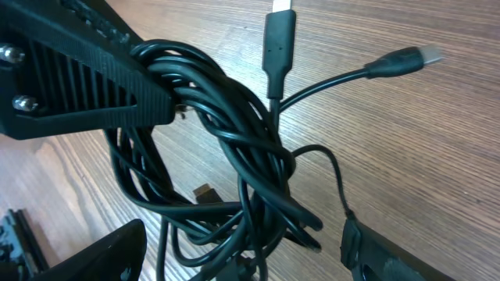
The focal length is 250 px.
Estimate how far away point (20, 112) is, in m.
0.104
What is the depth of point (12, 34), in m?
0.090
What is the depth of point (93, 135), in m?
0.433
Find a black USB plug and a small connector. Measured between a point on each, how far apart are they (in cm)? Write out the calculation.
Black USB plug: pixel (282, 19), depth ~ 9.7 cm
Small connector: pixel (403, 62), depth ~ 9.9 cm
Difference in the image plane ~ 5.1 cm
Depth difference = 9.9 - 9.7 = 0.2 cm
Straight-line distance = sqrt(difference in the image plane**2 + depth difference**2) = sqrt(5.1**2 + 0.2**2) = 5.1 cm
